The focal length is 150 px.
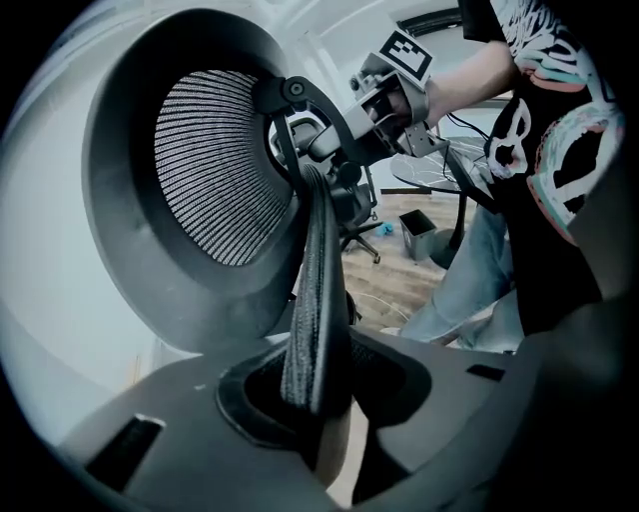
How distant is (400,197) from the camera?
5.181 ft

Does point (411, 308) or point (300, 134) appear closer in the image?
point (300, 134)

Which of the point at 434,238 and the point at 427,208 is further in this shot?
the point at 427,208

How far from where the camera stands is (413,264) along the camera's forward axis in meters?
1.02

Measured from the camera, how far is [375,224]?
1278 mm

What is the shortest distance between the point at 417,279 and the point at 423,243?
0.25 m

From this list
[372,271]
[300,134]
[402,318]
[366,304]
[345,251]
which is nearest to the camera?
[300,134]

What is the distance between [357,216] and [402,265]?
1.705ft

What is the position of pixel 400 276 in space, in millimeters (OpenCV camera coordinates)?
(593, 161, 1010)

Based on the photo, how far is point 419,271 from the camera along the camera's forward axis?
3.147ft

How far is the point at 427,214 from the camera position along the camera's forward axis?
1.24 metres

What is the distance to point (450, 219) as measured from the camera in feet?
3.56

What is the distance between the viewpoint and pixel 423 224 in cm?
95.5

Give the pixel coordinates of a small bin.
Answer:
[416, 233]

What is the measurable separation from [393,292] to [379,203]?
1145 millimetres

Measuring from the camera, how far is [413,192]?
1515 millimetres

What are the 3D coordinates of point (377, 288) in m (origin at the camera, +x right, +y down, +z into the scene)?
(0.424, 0.248, 1.034)

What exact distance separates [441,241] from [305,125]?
1.17 metres
